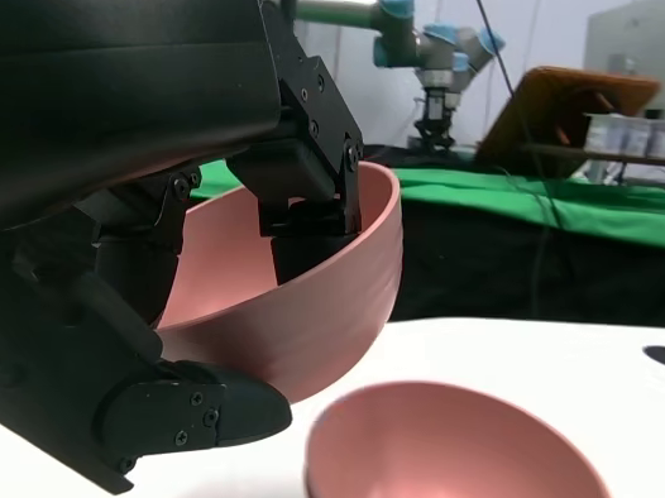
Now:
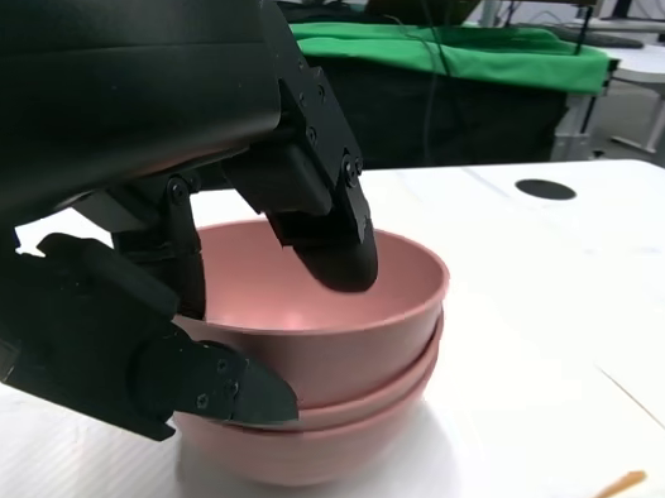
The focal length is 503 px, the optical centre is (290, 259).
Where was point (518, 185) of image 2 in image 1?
[646, 350]
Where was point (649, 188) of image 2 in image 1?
out of view
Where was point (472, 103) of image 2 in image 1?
[585, 257]
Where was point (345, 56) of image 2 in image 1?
[457, 204]
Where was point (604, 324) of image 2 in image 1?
out of view
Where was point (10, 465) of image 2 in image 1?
out of view
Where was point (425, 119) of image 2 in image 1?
[534, 269]
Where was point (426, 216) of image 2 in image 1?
[544, 375]
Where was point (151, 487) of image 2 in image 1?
out of view
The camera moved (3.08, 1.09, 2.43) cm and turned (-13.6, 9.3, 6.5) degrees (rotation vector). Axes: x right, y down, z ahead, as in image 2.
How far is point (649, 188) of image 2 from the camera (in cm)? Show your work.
In image 1: out of view, so can't triangulate
Depth by eye ≈ 58.5 cm
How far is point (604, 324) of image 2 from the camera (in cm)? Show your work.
In image 1: out of view, so can't triangulate
Depth by eye ≈ 34.1 cm
